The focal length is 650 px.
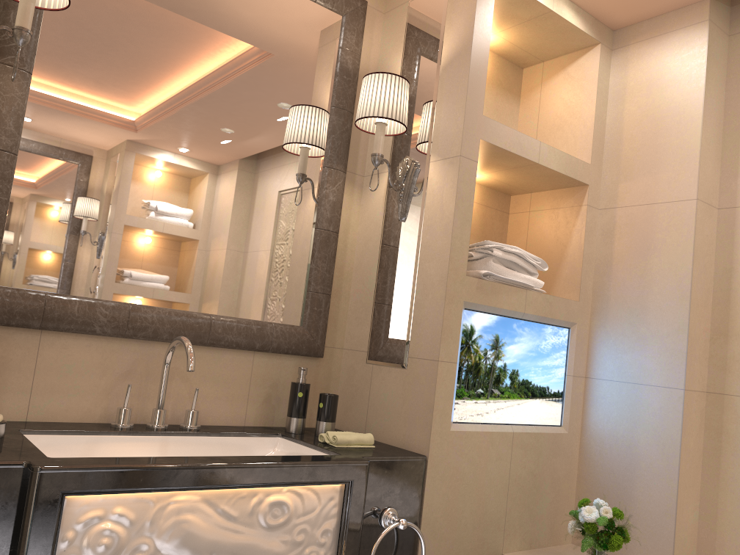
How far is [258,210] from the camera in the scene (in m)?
2.13

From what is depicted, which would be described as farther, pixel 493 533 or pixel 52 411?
pixel 493 533

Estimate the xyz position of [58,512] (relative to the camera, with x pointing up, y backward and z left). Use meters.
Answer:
(-0.46, -1.26, 0.60)

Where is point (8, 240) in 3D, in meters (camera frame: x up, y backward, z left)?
(0.10, -1.68, 0.93)

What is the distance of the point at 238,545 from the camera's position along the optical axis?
152 centimetres

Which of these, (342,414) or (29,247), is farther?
(342,414)

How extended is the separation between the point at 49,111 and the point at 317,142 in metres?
0.85

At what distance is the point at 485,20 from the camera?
2.11 meters

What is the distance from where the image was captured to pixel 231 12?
2075mm

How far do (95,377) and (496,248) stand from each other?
1.29 metres

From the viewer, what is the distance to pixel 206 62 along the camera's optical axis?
2.02 m

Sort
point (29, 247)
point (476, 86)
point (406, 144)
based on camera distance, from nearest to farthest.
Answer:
1. point (29, 247)
2. point (476, 86)
3. point (406, 144)

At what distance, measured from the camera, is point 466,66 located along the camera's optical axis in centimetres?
207

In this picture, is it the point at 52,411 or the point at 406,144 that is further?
the point at 406,144

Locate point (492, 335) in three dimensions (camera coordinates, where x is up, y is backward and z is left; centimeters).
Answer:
(-19, -214, -40)

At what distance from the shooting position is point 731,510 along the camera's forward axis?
209 centimetres

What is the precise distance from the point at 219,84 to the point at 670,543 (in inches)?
80.5

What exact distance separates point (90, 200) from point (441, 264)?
103cm

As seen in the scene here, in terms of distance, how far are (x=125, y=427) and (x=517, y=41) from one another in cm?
200

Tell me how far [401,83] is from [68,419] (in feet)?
4.62

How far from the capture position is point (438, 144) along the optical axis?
2.12 m

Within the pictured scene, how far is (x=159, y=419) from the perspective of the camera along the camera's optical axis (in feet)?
6.07

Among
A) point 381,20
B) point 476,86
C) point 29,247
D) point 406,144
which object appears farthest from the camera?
point 381,20
